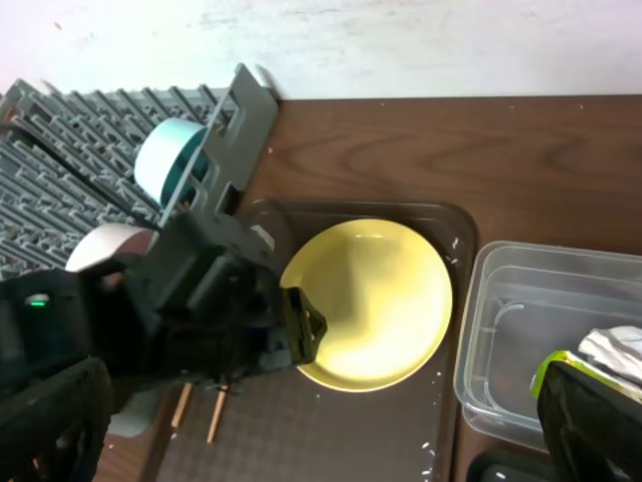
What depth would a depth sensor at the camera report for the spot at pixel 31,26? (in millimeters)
674
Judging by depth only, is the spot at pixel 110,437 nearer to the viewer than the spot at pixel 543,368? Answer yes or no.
no
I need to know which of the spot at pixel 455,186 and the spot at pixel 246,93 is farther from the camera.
spot at pixel 246,93
